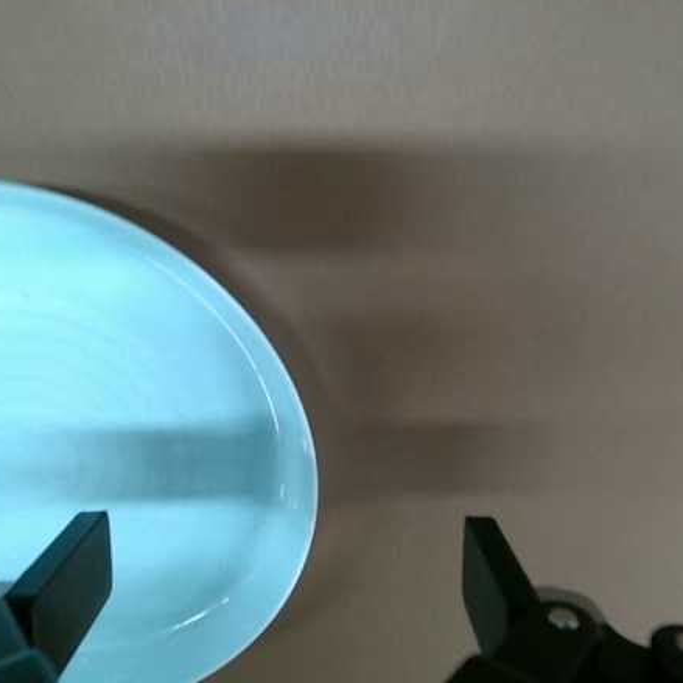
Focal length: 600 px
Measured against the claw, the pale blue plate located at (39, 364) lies left.
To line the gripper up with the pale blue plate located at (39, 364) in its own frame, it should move 0.078 m to the left and 0.041 m up.
